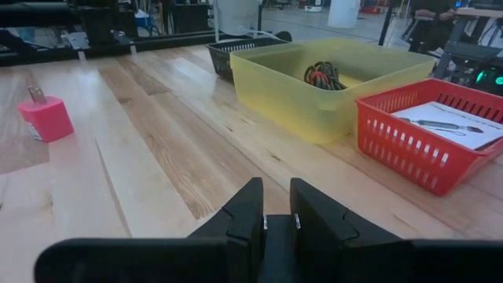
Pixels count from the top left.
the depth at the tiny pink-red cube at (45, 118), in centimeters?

26.7 centimeters

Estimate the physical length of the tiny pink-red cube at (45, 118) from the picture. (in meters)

0.063 meters

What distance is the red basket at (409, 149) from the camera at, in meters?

0.225 meters

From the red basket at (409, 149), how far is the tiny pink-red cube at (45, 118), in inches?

14.2 inches

